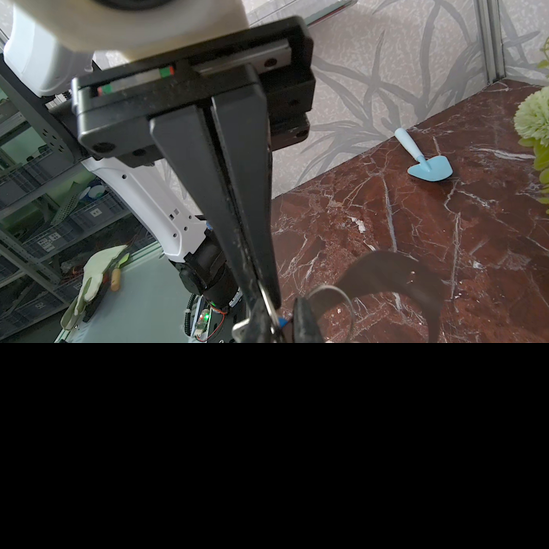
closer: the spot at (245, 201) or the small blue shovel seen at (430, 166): spot at (245, 201)
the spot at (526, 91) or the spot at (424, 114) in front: spot at (526, 91)
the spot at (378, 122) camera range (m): 0.73
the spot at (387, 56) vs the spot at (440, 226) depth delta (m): 0.24
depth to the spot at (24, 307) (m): 2.41
